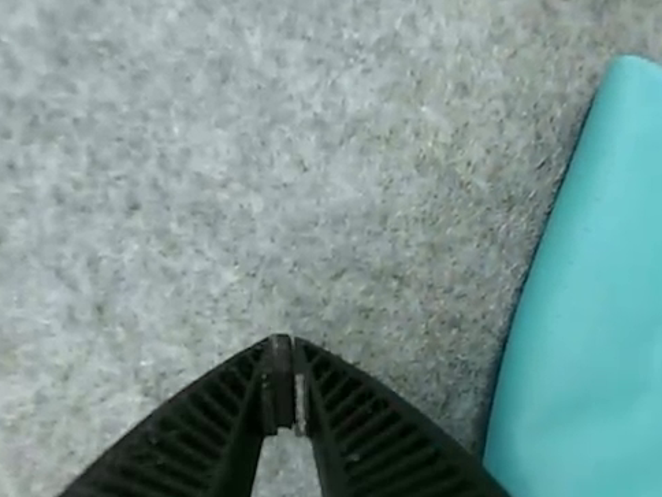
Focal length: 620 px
Prompt: What's the distance to the point at column 353, row 422 from the camera position? Answer in metres. No need to be exact.
Response: 0.10 m

Prompt: Give me the range from the camera to the point at column 26, row 163. Answer in metres. No need to be exact.
Response: 0.12 m

Prompt: Range to the point at column 293, row 41? Answer in metres. No need to be exact.
Response: 0.12 m

Prompt: distance from camera to the point at column 222, row 144? Answer in metres. No need to be exact.
Response: 0.12 m

Prompt: camera to the point at column 116, row 431 distance pls
Answer in metres. No need to be exact.
Response: 0.13 m

Prompt: In this picture, how far from the camera is the point at column 534, row 204? Answer in metres. No need to be exact.
Response: 0.14 m

Prompt: Tell me the distance from the viewpoint to the point at column 170, row 371. Answer in metres. No need to be exact.
Response: 0.13 m

